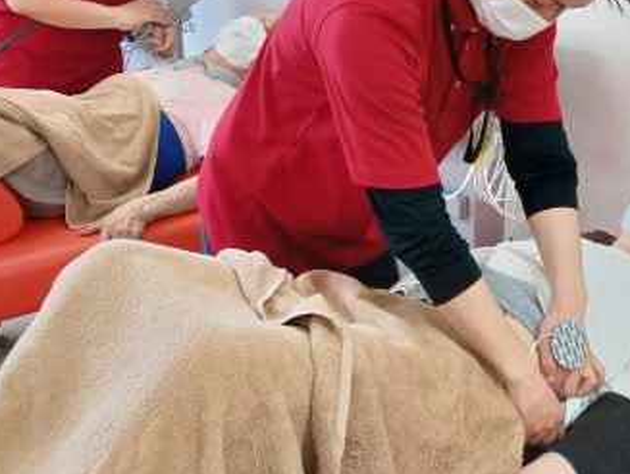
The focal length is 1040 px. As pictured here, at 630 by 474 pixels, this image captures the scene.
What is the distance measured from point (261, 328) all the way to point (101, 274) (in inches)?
8.7

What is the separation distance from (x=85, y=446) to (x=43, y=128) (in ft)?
4.03

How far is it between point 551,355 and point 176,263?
1.81ft

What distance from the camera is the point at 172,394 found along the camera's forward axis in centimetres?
114

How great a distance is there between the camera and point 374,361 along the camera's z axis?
126 centimetres

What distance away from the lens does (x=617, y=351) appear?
1572 millimetres

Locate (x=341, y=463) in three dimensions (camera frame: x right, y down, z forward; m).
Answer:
(0.03, 0.27, 1.22)

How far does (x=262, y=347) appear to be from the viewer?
1.19 meters

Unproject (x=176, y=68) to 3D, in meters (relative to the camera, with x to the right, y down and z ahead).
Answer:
(-0.38, -0.46, 2.99)

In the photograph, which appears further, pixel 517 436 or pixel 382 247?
pixel 382 247

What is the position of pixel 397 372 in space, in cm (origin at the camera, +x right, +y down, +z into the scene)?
(10, 17, 128)

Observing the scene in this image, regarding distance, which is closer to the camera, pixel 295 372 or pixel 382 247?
pixel 295 372

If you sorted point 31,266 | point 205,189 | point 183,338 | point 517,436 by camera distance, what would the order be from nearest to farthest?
1. point 183,338
2. point 517,436
3. point 205,189
4. point 31,266

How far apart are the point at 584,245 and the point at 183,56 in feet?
6.52

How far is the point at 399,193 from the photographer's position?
127cm

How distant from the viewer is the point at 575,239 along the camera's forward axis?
1.59 metres

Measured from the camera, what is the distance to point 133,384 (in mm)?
1172

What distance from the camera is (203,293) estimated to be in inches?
52.2

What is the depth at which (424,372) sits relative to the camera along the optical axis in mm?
1314

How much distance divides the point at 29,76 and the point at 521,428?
1839 millimetres

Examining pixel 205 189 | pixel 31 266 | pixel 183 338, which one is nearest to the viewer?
pixel 183 338

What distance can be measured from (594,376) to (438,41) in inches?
21.0

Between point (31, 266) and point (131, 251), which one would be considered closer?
point (131, 251)
